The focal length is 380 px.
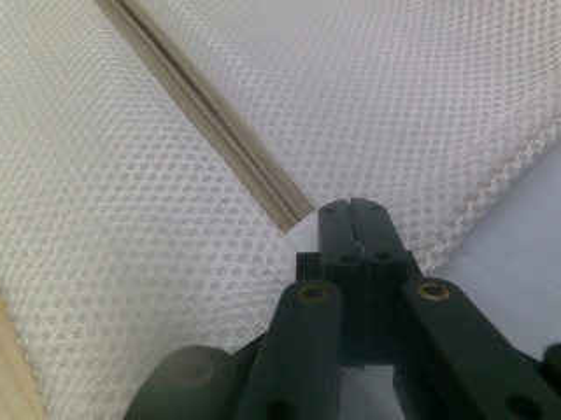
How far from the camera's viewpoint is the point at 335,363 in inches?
2.09

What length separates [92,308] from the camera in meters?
0.090

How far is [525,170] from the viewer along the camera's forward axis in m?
0.112

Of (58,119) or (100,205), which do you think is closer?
(100,205)

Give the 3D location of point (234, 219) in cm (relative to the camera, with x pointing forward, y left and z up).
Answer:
(10.0, 1.2, -0.2)

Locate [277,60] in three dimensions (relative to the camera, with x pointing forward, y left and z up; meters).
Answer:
(0.167, 0.001, 0.065)

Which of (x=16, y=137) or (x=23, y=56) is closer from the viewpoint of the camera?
(x=16, y=137)

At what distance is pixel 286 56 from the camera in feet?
0.550

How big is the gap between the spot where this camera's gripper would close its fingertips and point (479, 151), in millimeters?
50

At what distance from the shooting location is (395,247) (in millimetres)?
78

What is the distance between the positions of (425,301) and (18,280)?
9.5cm

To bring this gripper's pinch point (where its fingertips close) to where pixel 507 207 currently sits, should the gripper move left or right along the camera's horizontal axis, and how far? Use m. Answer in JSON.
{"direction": "right", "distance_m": 0.046}

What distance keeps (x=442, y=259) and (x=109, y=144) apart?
4.04 inches

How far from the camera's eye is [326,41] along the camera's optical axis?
17.4cm

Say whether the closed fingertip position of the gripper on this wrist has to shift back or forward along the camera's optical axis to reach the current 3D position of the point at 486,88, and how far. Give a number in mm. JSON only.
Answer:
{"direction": "forward", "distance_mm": 32}

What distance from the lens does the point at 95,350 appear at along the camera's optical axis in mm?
86

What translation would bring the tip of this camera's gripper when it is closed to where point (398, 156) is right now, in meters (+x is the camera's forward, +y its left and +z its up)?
(0.011, -0.020, 0.024)

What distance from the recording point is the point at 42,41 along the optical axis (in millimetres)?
175

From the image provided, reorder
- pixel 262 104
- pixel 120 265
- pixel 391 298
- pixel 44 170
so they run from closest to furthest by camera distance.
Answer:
1. pixel 391 298
2. pixel 120 265
3. pixel 44 170
4. pixel 262 104

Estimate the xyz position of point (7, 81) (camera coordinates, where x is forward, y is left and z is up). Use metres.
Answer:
(0.159, 0.106, 0.051)

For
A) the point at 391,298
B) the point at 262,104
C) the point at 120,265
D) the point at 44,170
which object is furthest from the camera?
the point at 262,104

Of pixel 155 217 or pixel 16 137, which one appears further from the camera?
pixel 16 137

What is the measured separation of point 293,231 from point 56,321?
0.190 feet

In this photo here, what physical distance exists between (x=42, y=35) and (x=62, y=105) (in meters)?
0.059

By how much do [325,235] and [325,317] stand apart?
0.027m

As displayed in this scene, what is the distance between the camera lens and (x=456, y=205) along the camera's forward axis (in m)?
0.098

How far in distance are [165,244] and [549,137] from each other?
0.406 ft
